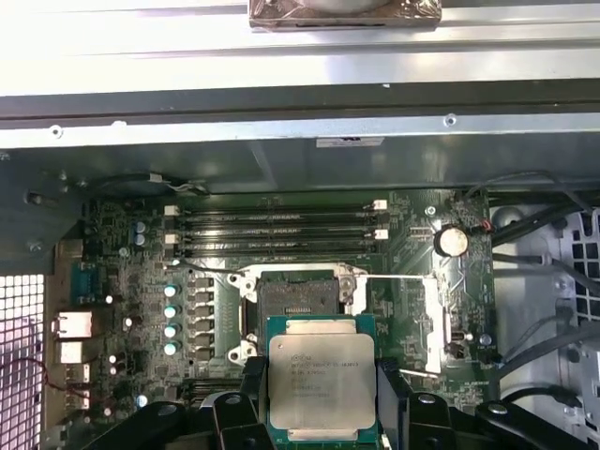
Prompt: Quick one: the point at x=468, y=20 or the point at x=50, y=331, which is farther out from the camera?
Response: The point at x=468, y=20.

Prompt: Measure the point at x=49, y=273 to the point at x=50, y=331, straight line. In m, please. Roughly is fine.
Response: Approximately 0.04 meters.

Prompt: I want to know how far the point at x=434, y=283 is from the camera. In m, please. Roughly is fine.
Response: Approximately 0.22 meters.

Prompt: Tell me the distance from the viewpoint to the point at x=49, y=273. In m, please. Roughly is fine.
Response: Approximately 0.24 meters.

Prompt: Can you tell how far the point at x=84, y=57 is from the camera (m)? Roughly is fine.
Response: Approximately 0.31 meters.

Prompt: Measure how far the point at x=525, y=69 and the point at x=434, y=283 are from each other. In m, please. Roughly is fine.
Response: Approximately 0.21 meters.

